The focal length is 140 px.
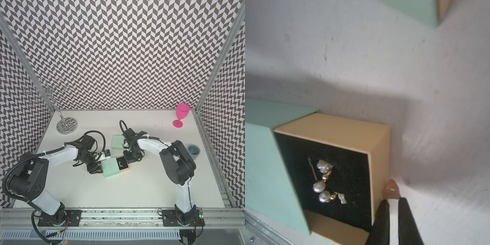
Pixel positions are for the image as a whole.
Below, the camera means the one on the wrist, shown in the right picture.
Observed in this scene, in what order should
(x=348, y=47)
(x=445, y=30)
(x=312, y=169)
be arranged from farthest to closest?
(x=312, y=169)
(x=348, y=47)
(x=445, y=30)

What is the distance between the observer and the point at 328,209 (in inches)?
5.21

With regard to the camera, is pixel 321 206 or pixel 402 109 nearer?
pixel 402 109

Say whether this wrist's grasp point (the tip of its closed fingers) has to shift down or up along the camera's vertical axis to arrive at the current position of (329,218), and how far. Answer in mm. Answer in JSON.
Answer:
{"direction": "down", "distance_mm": 35}

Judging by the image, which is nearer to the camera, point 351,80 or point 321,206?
point 351,80

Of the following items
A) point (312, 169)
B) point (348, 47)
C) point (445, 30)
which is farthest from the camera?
point (312, 169)

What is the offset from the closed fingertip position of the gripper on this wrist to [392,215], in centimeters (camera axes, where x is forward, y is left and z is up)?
(2.6, -0.9, -2.4)

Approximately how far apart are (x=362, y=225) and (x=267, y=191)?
0.284 ft

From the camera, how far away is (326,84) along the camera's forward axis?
9.5cm

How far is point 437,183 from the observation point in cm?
9.0

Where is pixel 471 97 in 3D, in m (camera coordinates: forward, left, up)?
(0.065, -0.053, 0.012)

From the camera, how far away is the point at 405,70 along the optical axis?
2.85 inches

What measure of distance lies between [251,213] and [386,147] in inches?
12.36

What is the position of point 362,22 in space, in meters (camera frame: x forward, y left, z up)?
(0.073, 0.002, 0.048)

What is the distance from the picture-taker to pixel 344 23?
7.7 cm

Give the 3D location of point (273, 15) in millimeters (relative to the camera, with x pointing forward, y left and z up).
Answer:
(92, 57, 61)

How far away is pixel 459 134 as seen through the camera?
0.241 feet

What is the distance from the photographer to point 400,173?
99 mm

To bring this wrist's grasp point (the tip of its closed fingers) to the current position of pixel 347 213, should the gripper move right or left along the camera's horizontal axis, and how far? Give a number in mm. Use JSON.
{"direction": "left", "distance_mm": 31}

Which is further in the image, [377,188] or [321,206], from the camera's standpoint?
[321,206]

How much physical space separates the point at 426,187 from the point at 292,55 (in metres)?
0.125

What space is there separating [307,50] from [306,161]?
7.6 centimetres

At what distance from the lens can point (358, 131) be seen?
0.084m

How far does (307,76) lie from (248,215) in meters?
0.317

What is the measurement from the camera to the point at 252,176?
12.0 cm

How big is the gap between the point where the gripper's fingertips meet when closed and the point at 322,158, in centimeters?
5.7
